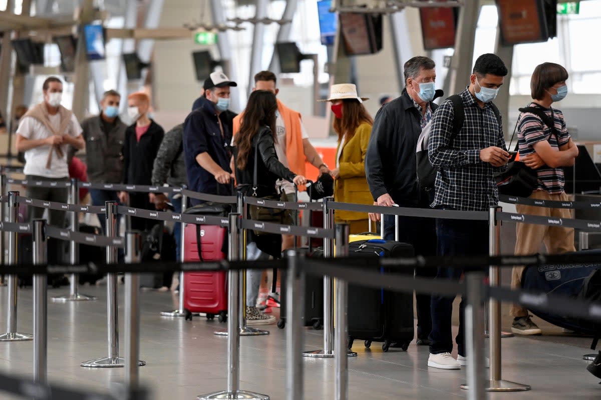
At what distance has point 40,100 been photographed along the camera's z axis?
178ft

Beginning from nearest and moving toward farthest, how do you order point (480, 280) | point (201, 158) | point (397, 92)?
1. point (480, 280)
2. point (201, 158)
3. point (397, 92)

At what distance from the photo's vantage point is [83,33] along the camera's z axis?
45.6 meters

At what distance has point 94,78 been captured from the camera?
52.5 metres

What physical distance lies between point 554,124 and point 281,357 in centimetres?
261

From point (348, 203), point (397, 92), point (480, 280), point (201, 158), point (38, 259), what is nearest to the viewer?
point (480, 280)

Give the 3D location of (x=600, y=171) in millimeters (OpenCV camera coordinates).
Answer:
(2484, -235, 16875)

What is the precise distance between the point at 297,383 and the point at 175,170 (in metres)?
10.7

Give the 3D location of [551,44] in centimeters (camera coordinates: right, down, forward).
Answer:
(437, -271, 3550)

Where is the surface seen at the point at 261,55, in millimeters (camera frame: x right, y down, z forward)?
(-874, -3265, 45844)

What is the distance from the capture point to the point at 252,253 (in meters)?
15.6

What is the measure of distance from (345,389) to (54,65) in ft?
163

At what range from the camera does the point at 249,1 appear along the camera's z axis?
167ft

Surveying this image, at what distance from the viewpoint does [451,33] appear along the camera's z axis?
90.1 feet

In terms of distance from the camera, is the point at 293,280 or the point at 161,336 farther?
the point at 161,336

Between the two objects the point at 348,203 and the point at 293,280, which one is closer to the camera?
the point at 293,280

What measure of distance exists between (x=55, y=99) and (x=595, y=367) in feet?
31.5

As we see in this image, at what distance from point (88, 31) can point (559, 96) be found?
3294cm

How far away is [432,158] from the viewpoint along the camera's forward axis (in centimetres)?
1087

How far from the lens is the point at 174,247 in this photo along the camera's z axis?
60.9 ft

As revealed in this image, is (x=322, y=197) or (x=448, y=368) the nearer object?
(x=448, y=368)

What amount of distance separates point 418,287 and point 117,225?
652cm

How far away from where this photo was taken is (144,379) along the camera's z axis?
10.3 m
